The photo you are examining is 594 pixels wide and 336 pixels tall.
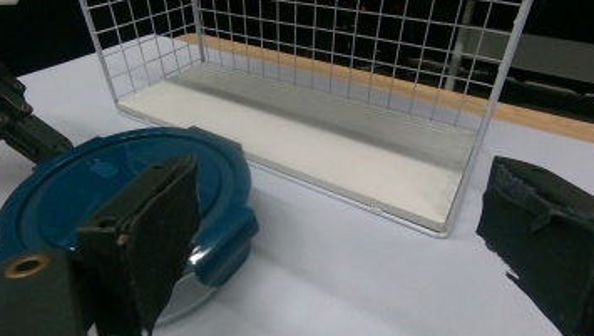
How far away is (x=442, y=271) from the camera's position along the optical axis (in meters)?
0.26

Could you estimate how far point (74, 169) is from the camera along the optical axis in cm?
24.5

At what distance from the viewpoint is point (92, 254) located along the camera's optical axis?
6.3 cm

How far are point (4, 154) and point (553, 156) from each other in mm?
574

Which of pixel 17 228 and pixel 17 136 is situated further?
pixel 17 136

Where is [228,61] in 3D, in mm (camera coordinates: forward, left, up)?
(557, 105, 165)

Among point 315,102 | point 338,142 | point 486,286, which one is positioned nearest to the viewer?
point 486,286

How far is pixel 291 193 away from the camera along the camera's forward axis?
1.083ft

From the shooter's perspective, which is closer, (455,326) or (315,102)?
(455,326)

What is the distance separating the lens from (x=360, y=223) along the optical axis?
302 mm

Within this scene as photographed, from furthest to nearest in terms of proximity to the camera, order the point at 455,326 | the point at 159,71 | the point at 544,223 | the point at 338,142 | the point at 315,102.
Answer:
the point at 159,71 > the point at 315,102 > the point at 338,142 > the point at 455,326 > the point at 544,223

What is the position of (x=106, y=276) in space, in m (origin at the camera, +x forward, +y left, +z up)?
(0.064, 0.033, -0.019)

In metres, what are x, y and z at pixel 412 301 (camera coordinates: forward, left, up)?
(0.244, -0.077, -0.090)

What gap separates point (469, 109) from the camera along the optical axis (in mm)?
443

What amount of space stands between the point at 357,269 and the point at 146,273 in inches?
8.47

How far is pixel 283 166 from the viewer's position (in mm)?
344

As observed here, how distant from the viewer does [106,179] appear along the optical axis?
23.9cm

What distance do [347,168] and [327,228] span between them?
0.227 ft

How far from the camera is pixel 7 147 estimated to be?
0.39 m

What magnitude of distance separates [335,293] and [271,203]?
3.99 inches

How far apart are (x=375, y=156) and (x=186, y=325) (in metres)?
0.22

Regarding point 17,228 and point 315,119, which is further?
point 315,119

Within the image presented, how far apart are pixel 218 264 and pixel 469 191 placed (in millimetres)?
242
